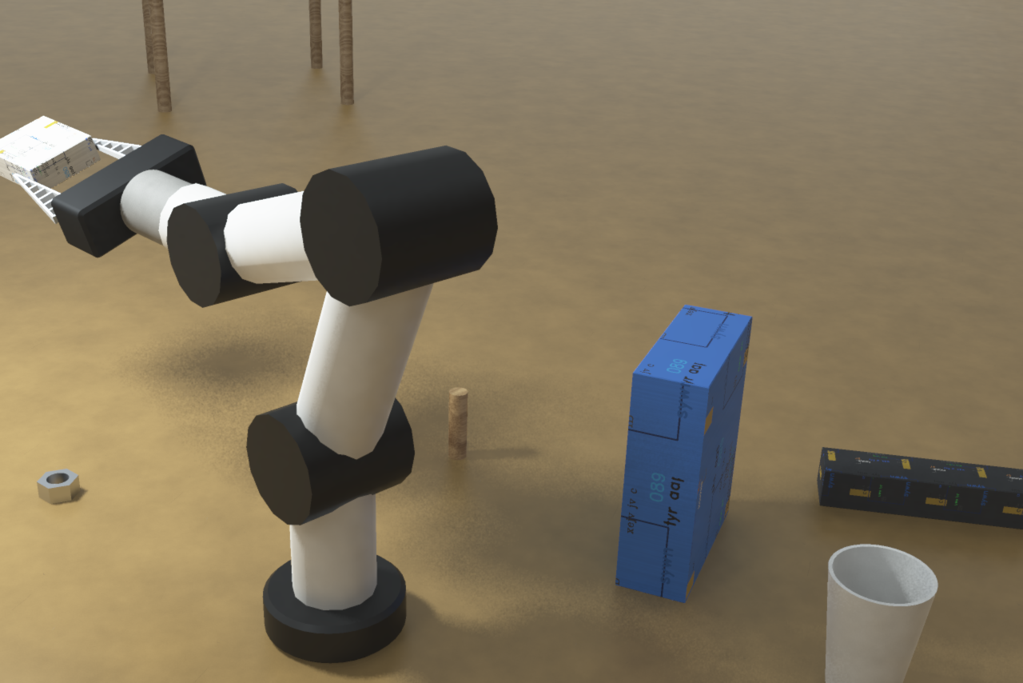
- What's the range from the camera to the nut near 58,486 (centimetres)?
= 112.5
- What's the range from the camera to the cup near 873,625 (centimetres)?
= 86.9
- What's the range from the camera to the box near 46,153 (centimetres)?
= 115.1
